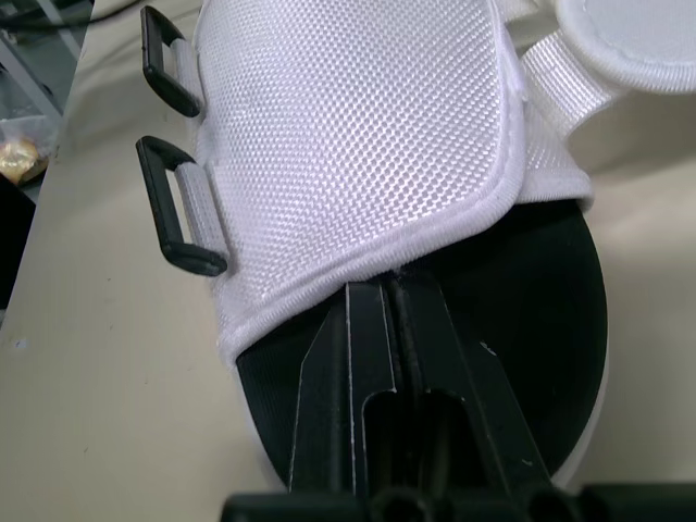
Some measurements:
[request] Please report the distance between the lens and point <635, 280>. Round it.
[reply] About 11 centimeters
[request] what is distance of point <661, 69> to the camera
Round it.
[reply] About 9 centimeters
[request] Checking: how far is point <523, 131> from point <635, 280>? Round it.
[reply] About 5 centimeters
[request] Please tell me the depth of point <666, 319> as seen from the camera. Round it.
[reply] About 10 centimeters
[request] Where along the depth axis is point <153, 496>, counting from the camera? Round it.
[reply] About 10 centimeters
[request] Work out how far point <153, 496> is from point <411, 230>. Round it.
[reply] About 8 centimeters
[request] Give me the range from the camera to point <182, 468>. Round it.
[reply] About 10 centimeters
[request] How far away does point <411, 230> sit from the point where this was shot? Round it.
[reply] About 8 centimeters
